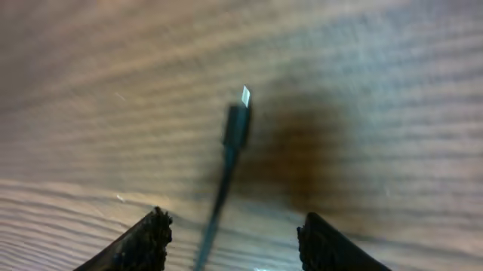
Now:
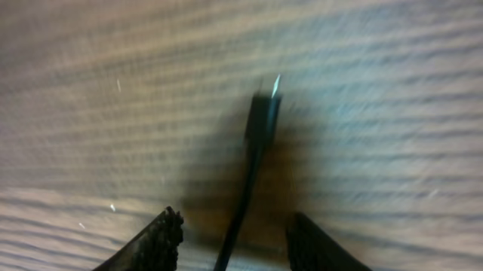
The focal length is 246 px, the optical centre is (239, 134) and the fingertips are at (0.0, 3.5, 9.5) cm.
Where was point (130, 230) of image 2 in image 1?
[137, 218]
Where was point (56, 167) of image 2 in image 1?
[76, 165]
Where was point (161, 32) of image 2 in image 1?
[163, 46]
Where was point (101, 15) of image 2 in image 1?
[106, 33]
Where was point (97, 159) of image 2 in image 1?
[109, 159]
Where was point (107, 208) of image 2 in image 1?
[118, 199]
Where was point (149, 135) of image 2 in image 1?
[151, 139]
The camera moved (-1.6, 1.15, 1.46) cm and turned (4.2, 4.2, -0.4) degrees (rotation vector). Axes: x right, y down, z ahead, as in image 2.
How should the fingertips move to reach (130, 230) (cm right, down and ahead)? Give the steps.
In image 1: (137, 218)
Lens distortion: small
Corrected for the turn = (137, 218) rotated by (-4.2, -4.2, 0.4) degrees = (111, 241)
Parallax in x = 111 - 130 = -19 px
Pixels from centre = 111 - 239 = -128 px
Depth = (focal length * move right - pixels from centre * move ahead) / parallax = (246 * (-1.6) - (-128) * 1.46) / (-19) = (-393.6 - (-186.88)) / (-19) = -206.72 / (-19) = 10.9 cm
Right of the camera = (x - centre x) * depth / focal length = (130 - 239) * 10.9 / 246 = -4.8 cm
Down from the camera = (y - centre y) * depth / focal length = (230 - 134) * 10.9 / 246 = 4.3 cm
From the fingertips = (right, down, depth) - fingertips = (-4.8, 4.3, 10.9) - (0.0, 3.5, 9.5) = (-4.8, 0.8, 1.4) cm
Is that point where the fingertips would close? maybe
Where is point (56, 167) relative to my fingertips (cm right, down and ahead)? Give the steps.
In image 1: (76, 165)
Lens distortion: small, but there's too little parallax to triangulate reliably
Depth by eye ~ 12.2 cm
Right of the camera = (x - centre x) * depth / focal length = (56 - 239) * 12.2 / 246 = -9.1 cm
Down from the camera = (y - centre y) * depth / focal length = (167 - 134) * 12.2 / 246 = 1.6 cm
From the fingertips = (right, down, depth) - fingertips = (-9.1, 1.6, 12.2) - (0.0, 3.5, 9.5) = (-9.1, -1.9, 2.7) cm
Is that point where the fingertips would close? no
